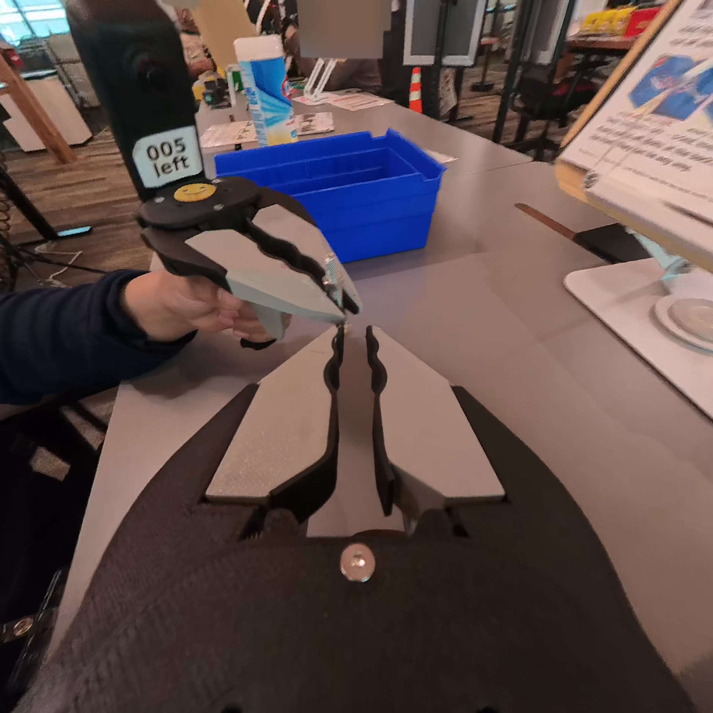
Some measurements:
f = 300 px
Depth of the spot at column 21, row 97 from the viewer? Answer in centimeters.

Somewhere near 320.5 cm.

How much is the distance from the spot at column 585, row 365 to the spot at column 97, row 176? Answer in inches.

Close to 184.8 in.

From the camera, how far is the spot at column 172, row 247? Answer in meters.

0.163 m or so.

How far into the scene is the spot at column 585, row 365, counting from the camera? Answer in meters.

I'd estimate 0.275 m.

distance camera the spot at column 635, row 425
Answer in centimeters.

Its depth is about 23.5 cm.

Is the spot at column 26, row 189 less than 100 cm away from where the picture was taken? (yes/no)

No

